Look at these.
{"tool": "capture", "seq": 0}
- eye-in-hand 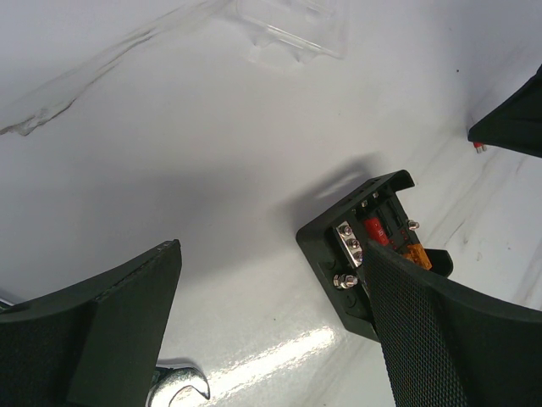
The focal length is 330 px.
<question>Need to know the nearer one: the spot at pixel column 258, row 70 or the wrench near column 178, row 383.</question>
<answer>In the comparison between the spot at pixel column 258, row 70 and the wrench near column 178, row 383, the closer to the camera is the wrench near column 178, row 383.</answer>
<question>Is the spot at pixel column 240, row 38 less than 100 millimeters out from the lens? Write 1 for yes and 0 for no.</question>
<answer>0</answer>
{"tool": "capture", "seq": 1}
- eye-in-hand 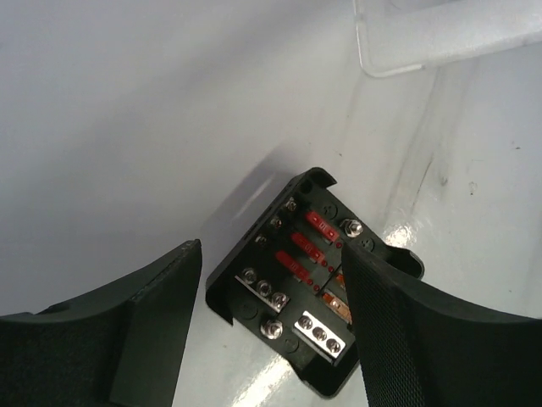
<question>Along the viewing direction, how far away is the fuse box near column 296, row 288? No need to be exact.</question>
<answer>Along the camera's viewing axis, the fuse box near column 296, row 288 is 167 millimeters out.</answer>
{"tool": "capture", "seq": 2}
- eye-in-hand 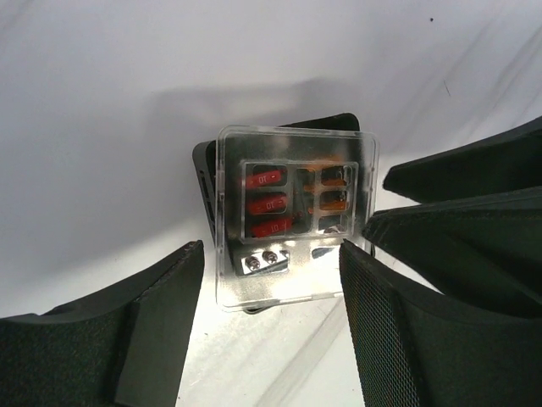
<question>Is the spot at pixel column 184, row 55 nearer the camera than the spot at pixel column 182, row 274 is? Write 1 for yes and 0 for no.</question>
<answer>0</answer>
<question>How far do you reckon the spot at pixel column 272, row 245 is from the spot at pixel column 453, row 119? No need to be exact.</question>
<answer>The distance from the spot at pixel column 272, row 245 to the spot at pixel column 453, row 119 is 184 millimeters.</answer>
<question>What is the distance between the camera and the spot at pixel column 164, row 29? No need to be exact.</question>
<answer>Relative to the camera, the spot at pixel column 164, row 29 sits at a depth of 162 millimeters.</answer>
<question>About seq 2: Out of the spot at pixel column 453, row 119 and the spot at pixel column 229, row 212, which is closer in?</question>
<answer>Comparing the spot at pixel column 453, row 119 with the spot at pixel column 229, row 212, the nearer to the camera is the spot at pixel column 229, row 212.</answer>
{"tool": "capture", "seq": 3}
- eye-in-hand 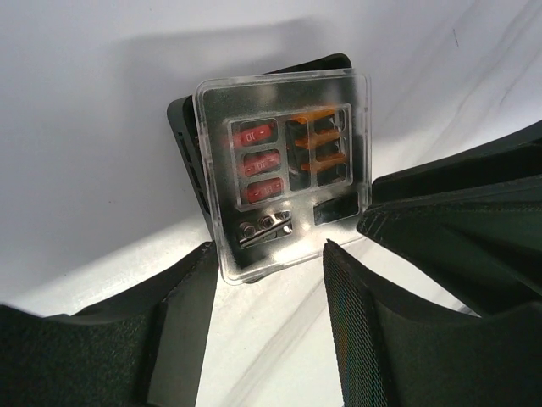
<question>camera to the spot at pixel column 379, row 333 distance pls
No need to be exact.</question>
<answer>From where the picture was taken, the spot at pixel column 379, row 333 is about 72 millimeters away.</answer>
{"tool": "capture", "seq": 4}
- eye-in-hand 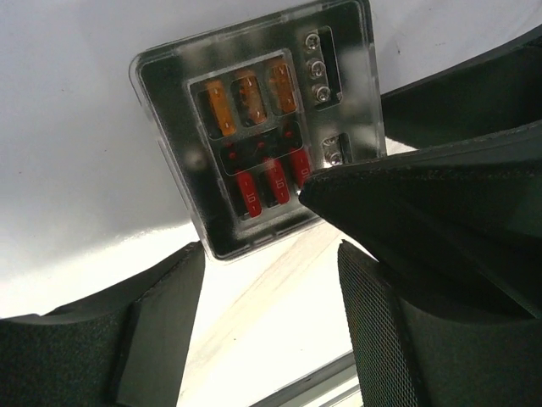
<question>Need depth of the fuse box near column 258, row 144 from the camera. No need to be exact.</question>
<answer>Looking through the camera, the fuse box near column 258, row 144 is about 124 millimeters away.</answer>
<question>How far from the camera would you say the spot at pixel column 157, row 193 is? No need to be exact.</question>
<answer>The photo places the spot at pixel column 157, row 193 at a depth of 153 millimeters.</answer>
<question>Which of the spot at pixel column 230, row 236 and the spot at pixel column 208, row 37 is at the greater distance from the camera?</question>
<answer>Checking the spot at pixel column 230, row 236 against the spot at pixel column 208, row 37, the farther from the camera turns out to be the spot at pixel column 230, row 236.</answer>
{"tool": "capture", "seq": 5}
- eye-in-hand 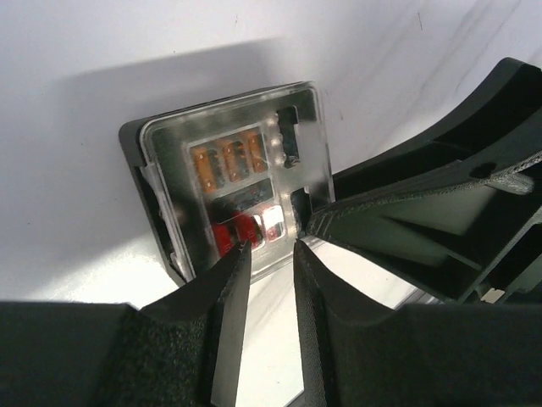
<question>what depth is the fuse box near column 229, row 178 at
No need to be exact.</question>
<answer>The fuse box near column 229, row 178 has a depth from the camera of 132 millimeters.</answer>
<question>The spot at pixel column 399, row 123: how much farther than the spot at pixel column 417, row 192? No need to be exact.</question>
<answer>Taking the spot at pixel column 417, row 192 as the reference, the spot at pixel column 399, row 123 is farther away by 123 millimeters.</answer>
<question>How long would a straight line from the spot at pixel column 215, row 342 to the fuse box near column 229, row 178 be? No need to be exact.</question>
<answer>The estimated distance from the fuse box near column 229, row 178 to the spot at pixel column 215, row 342 is 74 millimeters.</answer>
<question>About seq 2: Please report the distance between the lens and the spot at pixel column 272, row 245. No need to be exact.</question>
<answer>The camera is separated from the spot at pixel column 272, row 245 by 162 millimeters.</answer>
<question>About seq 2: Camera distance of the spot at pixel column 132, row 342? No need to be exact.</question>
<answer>In camera coordinates, the spot at pixel column 132, row 342 has a depth of 76 millimeters.</answer>
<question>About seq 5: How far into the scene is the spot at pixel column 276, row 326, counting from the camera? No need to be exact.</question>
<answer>The camera is separated from the spot at pixel column 276, row 326 by 220 millimeters.</answer>
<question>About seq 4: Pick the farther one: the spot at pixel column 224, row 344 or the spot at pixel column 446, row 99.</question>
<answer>Of the spot at pixel column 224, row 344 and the spot at pixel column 446, row 99, the more distant from the viewpoint is the spot at pixel column 224, row 344.</answer>
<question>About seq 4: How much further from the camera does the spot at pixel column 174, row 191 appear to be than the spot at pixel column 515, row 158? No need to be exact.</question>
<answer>The spot at pixel column 174, row 191 is farther from the camera than the spot at pixel column 515, row 158 by 84 millimeters.</answer>
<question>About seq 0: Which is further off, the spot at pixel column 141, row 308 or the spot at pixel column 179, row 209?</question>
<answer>For the spot at pixel column 141, row 308 versus the spot at pixel column 179, row 209, the deeper object is the spot at pixel column 179, row 209.</answer>
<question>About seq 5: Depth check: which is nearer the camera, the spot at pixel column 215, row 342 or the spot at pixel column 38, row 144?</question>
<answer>Between the spot at pixel column 38, row 144 and the spot at pixel column 215, row 342, the nearer to the camera turns out to be the spot at pixel column 215, row 342.</answer>
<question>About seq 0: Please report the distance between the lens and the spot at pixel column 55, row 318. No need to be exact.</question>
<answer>In camera coordinates, the spot at pixel column 55, row 318 has a depth of 66 millimeters.</answer>
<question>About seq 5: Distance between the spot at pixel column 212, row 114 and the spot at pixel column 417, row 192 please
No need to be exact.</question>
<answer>As the crow flies, the spot at pixel column 212, row 114 to the spot at pixel column 417, row 192 is 86 millimeters.</answer>
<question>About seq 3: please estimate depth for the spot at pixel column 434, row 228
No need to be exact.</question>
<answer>In camera coordinates, the spot at pixel column 434, row 228 has a depth of 134 millimeters.</answer>
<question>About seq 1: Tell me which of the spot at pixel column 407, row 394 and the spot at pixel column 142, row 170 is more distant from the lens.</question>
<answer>Of the spot at pixel column 407, row 394 and the spot at pixel column 142, row 170, the more remote from the camera is the spot at pixel column 142, row 170.</answer>
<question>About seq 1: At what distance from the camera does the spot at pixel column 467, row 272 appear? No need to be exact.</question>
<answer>The distance between the lens and the spot at pixel column 467, row 272 is 221 millimeters.</answer>
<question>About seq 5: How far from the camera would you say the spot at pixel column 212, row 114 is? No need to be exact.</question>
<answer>The camera is separated from the spot at pixel column 212, row 114 by 122 millimeters.</answer>
